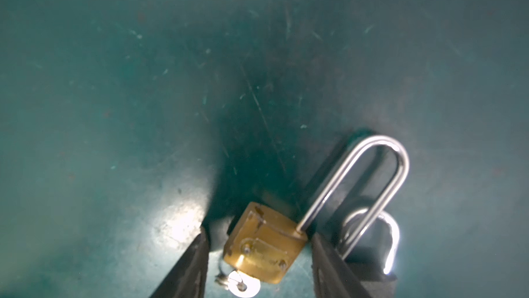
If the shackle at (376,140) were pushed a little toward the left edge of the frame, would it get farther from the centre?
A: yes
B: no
B
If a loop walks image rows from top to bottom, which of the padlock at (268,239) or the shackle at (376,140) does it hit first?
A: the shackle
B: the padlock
A
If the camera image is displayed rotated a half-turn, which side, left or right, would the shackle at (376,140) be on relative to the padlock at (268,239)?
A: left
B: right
A
